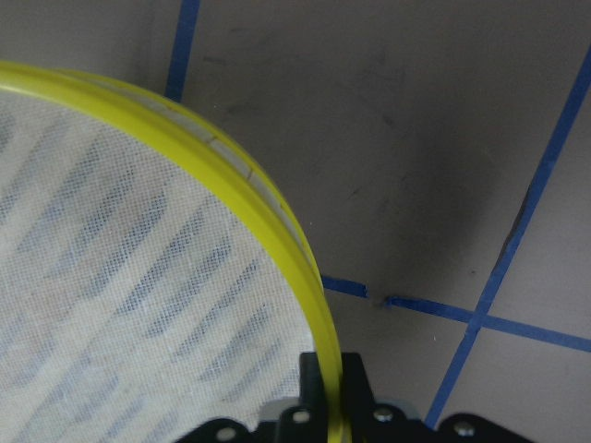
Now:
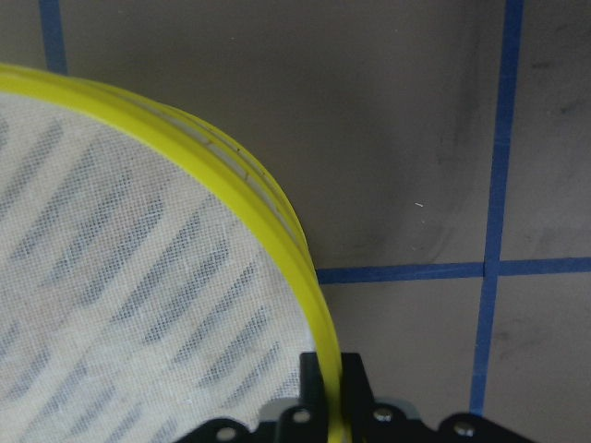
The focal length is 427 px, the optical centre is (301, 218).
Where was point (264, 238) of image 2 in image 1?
moved
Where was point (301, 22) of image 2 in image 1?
out of view
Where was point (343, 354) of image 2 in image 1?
on the gripper
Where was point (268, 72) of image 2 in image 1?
out of view
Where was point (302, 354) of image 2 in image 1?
moved
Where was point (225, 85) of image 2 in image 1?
out of view
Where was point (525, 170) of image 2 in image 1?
hidden
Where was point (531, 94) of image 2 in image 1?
[200, 84]
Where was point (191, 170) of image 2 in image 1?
moved
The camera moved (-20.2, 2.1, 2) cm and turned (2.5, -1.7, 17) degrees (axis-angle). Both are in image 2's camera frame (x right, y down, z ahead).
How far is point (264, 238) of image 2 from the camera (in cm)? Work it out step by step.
Same point in image 1: it moved, so can't triangulate
Estimated depth ≈ 11.7 cm
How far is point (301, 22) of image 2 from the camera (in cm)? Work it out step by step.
Same point in image 1: out of view, so can't triangulate
Estimated depth ≈ 22.2 cm
